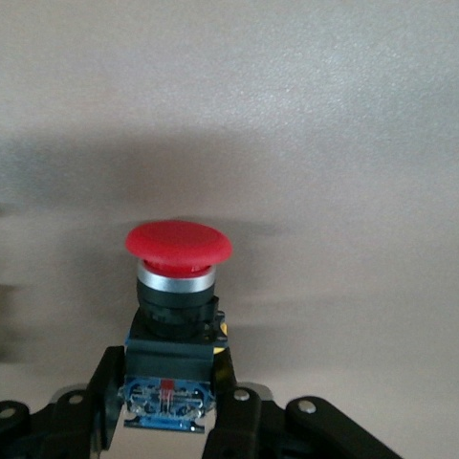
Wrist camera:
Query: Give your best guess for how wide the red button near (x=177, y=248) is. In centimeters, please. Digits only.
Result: 3.7
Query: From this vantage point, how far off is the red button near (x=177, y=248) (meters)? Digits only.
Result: 0.128
